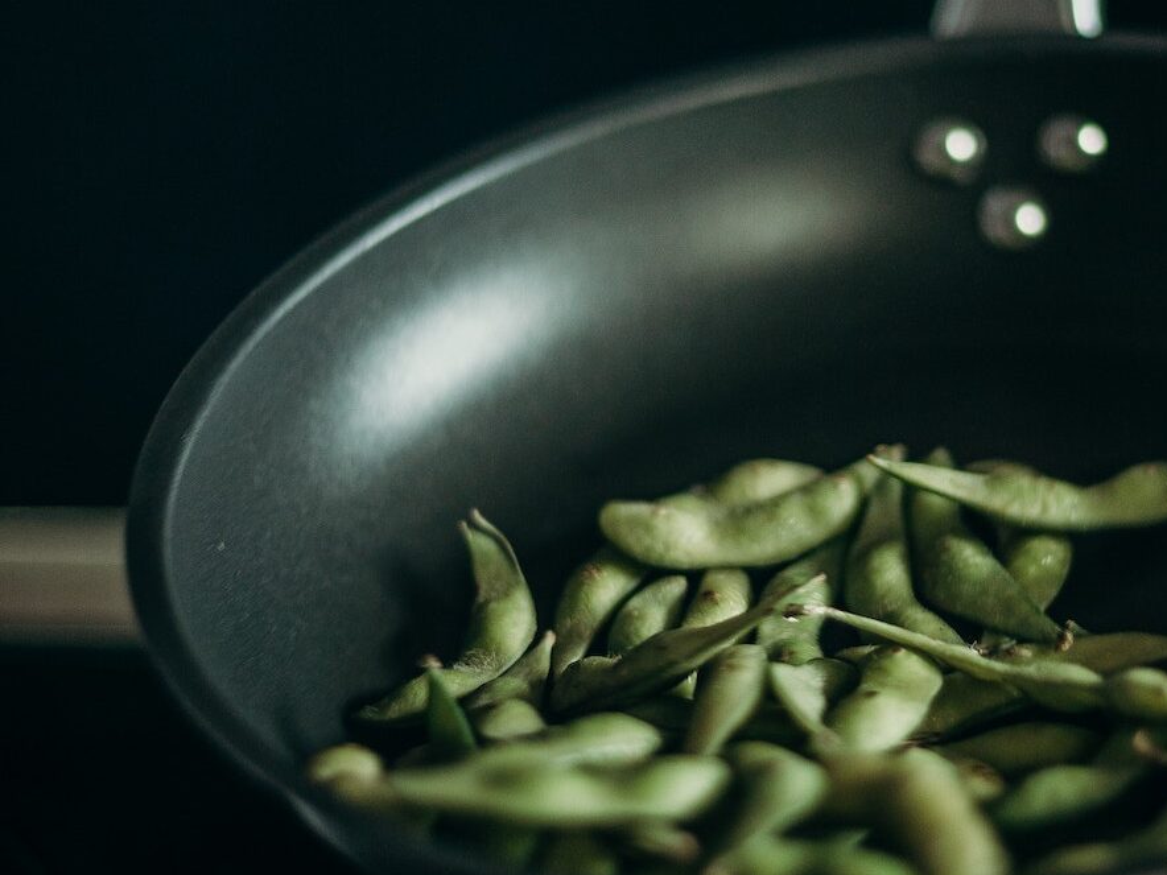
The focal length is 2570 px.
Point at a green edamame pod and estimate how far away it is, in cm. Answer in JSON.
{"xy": [569, 792], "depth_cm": 41.1}
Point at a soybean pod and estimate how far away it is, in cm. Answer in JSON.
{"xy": [1055, 495], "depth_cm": 50.5}
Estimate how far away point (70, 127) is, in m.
0.631
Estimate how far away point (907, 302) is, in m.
0.560
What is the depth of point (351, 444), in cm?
51.6
